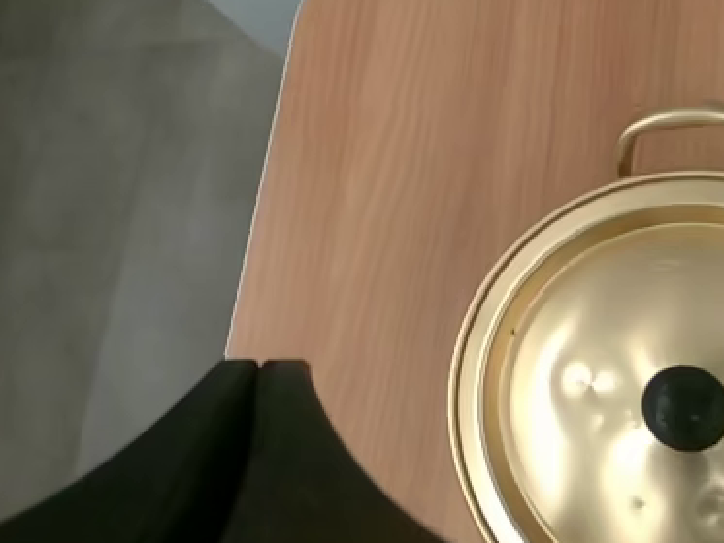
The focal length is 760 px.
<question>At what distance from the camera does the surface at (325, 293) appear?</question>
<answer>16.7 inches</answer>
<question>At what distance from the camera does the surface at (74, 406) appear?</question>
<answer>58.2 inches</answer>
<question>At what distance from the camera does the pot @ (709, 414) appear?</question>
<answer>9.9 inches</answer>
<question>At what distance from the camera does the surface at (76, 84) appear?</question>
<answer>66.5 inches</answer>
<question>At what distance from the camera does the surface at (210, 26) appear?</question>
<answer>60.8 inches</answer>
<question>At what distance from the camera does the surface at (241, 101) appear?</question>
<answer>57.5 inches</answer>
